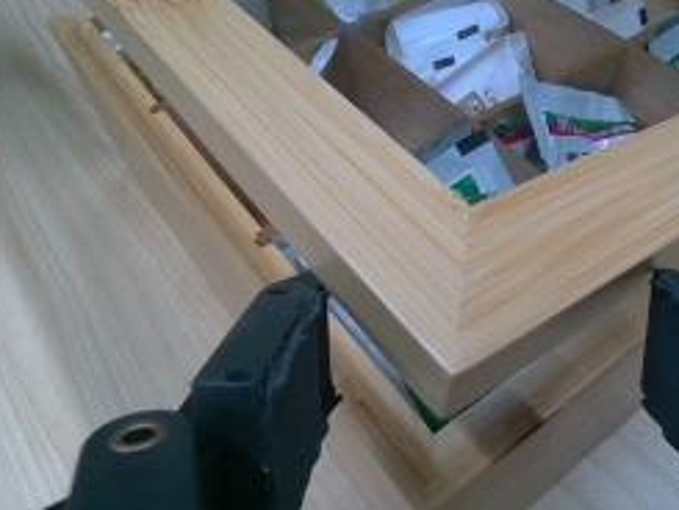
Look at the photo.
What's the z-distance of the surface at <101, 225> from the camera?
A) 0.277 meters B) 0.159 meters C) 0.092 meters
A
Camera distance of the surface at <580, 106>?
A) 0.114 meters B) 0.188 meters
B
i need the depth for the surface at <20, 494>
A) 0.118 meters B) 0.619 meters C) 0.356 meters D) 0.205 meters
D
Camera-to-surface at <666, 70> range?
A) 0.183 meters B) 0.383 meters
A
